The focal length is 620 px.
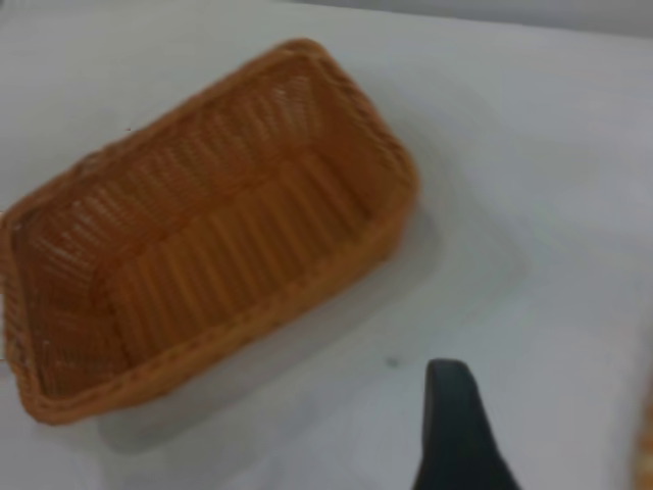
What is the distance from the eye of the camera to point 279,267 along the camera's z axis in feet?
1.572

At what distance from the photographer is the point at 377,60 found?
569 mm

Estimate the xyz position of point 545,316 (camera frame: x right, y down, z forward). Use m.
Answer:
(0.148, 0.044, 0.413)

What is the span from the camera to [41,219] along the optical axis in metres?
0.459

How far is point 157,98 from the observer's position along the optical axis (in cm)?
61.8

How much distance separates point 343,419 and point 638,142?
0.292 metres

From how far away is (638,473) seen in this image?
1.096 feet

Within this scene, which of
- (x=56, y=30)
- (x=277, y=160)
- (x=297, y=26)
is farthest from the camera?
(x=56, y=30)

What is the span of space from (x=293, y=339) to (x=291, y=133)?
6.63 inches

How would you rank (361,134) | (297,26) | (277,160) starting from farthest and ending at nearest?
(297,26), (277,160), (361,134)

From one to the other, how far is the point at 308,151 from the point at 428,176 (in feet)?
0.334

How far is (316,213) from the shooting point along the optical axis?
495mm

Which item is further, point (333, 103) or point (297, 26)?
point (297, 26)

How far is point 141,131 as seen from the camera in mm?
455

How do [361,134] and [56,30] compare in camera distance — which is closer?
[361,134]

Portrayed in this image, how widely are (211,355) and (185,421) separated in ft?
0.264

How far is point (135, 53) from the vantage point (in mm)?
663

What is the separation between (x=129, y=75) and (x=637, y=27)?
478 mm

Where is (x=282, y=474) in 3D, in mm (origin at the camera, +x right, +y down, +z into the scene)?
(-25, 147, 410)

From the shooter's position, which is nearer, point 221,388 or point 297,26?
point 221,388

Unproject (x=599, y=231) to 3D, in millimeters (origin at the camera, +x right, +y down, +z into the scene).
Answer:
(192, -13, 432)

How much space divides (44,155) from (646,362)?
556 millimetres

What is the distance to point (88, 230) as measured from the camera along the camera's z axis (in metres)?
0.486
